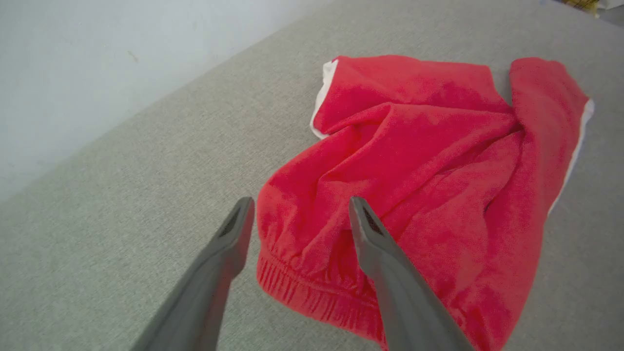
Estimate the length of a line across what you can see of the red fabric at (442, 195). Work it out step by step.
True size ≈ 16.6 cm
Opposite edges: (304, 151), (542, 227)
Size in pixels = √((542 - 304)² + (227 - 151)²) = 250 px
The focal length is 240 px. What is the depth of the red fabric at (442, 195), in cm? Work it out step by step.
Distance = focal length · true size / size in pixels = 240 · 16.6 / 250 = 15.9 cm
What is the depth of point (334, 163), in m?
0.180
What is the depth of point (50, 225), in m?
0.203
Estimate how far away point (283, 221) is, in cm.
15.2
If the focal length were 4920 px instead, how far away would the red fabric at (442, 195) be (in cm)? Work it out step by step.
Distance = focal length · true size / size in pixels = 4920 · 16.6 / 250 = 326.7 cm
